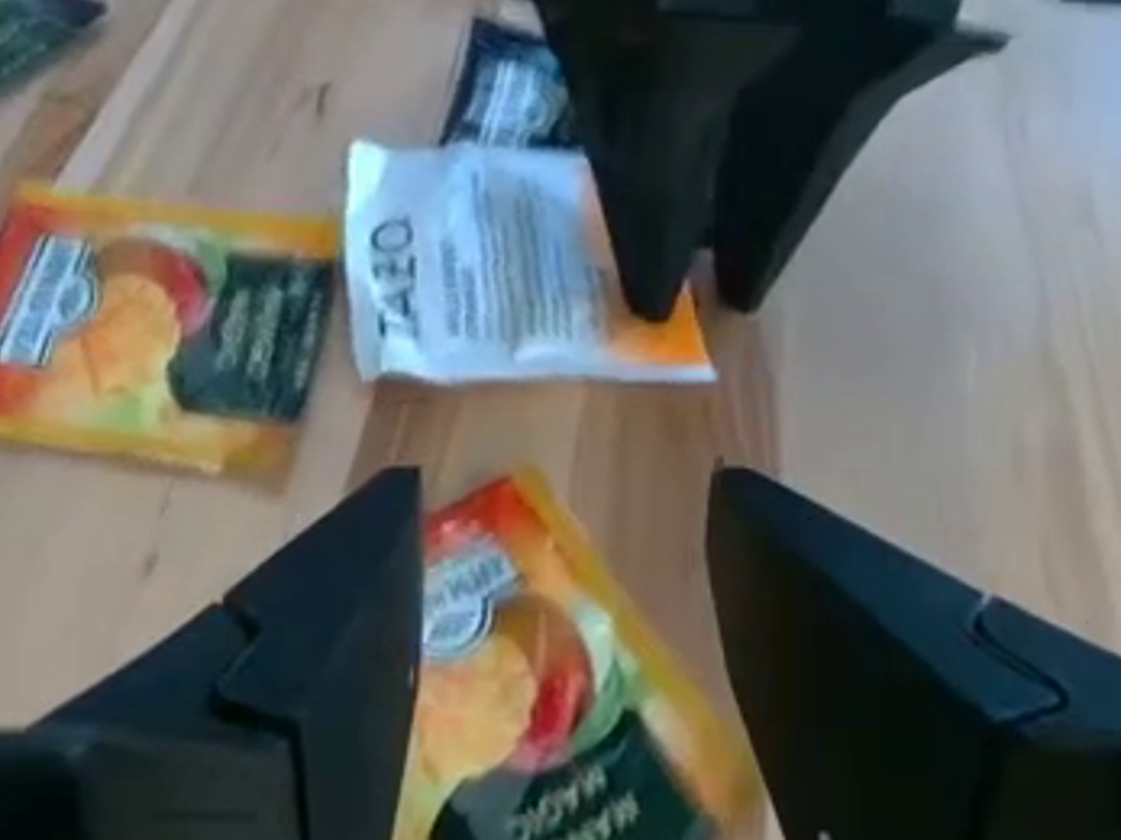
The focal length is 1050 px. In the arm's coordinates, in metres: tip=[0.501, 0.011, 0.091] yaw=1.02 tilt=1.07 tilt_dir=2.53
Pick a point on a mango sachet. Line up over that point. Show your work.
Mango sachet: pixel (531, 683)
Going straight down, the gripper lands at: (488, 780)
Gap right in the image: about 0.008 m
Gap up in the image: about 0.018 m
Image right, in the arm's axes = (cos(yaw), sin(yaw)) = (cos(1.02), sin(1.02)) = (0.523, 0.852)
Image up, in the arm's axes = (-sin(yaw), cos(yaw)) = (-0.852, 0.523)
Move = gap right * image right + gap up * image up = 0.008 * (0.523, 0.852) + 0.018 * (-0.852, 0.523) = (-0.011, 0.016) m
Target = tip + move = (0.501, 0.011) + (-0.011, 0.016) = (0.490, 0.027) m
Distance to move = sqrt((-0.011)^2 + 0.016^2) = 0.019 m
Already lined up (within 0.02 m)? 0.019 < 0.02, so yes
